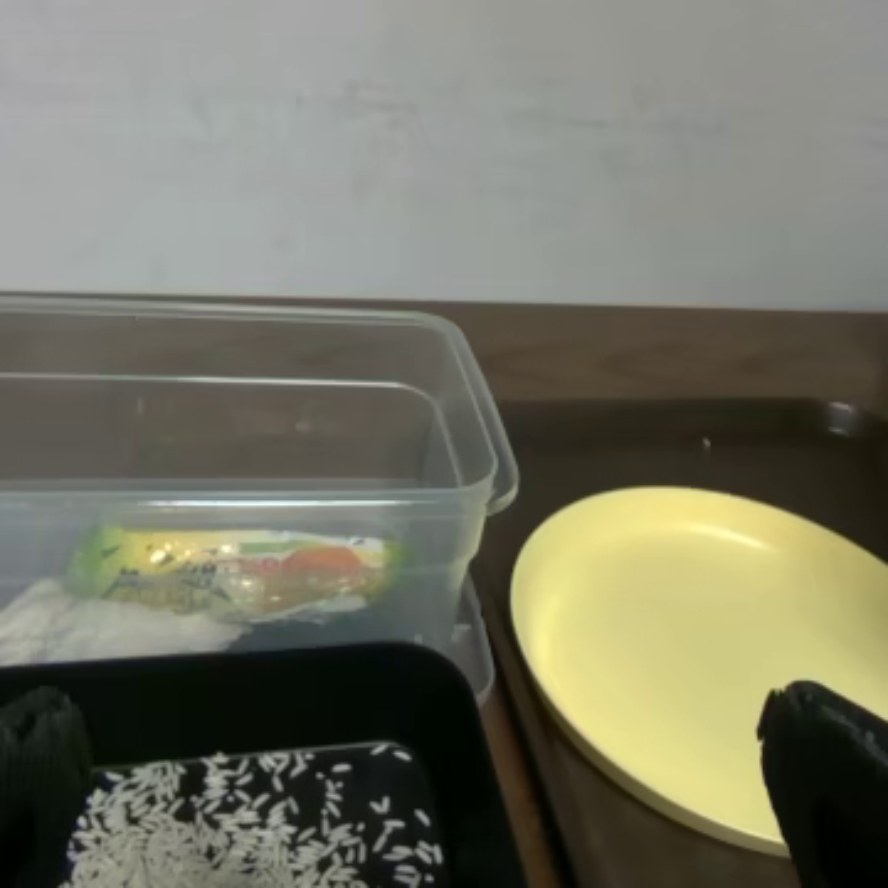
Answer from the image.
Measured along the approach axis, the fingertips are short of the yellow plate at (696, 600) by 0.214 m.
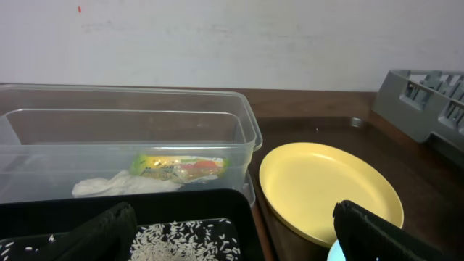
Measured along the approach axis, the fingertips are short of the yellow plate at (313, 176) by 0.214 m.
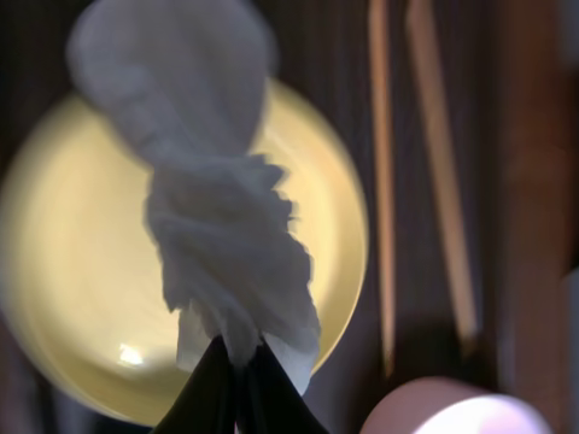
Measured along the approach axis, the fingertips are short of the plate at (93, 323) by 0.096 m.
